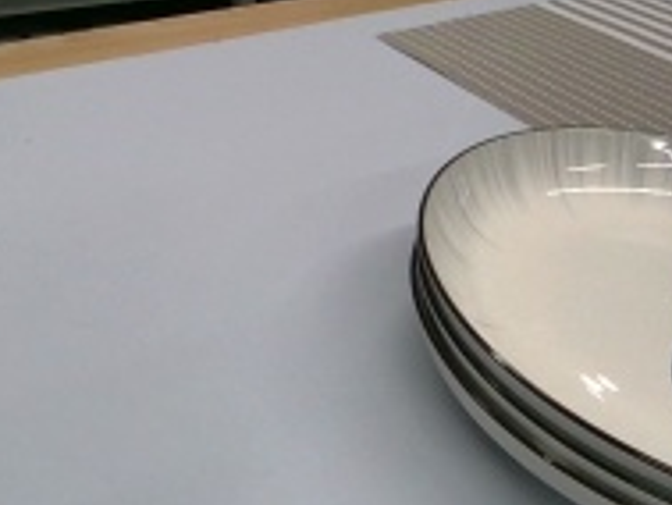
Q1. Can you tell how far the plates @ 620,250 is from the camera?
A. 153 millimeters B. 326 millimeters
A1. B

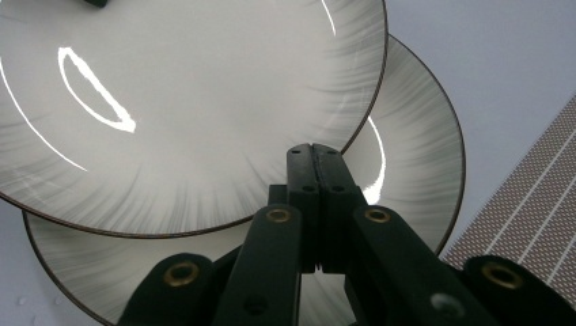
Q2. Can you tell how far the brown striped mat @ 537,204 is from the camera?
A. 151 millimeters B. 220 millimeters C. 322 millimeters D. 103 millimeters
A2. A

